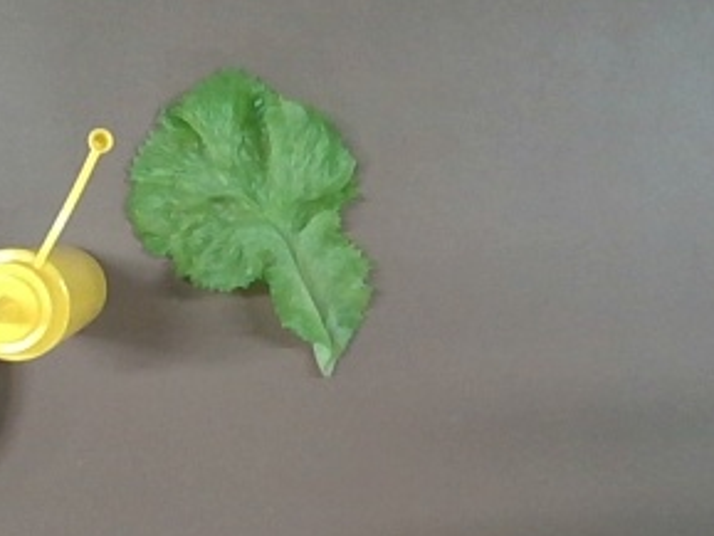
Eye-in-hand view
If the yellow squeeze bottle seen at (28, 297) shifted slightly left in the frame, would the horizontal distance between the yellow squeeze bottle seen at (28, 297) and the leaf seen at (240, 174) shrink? no
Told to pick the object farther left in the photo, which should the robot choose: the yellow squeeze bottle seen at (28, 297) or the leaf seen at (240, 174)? the yellow squeeze bottle
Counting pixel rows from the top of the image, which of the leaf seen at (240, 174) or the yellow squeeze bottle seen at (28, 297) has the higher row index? the yellow squeeze bottle
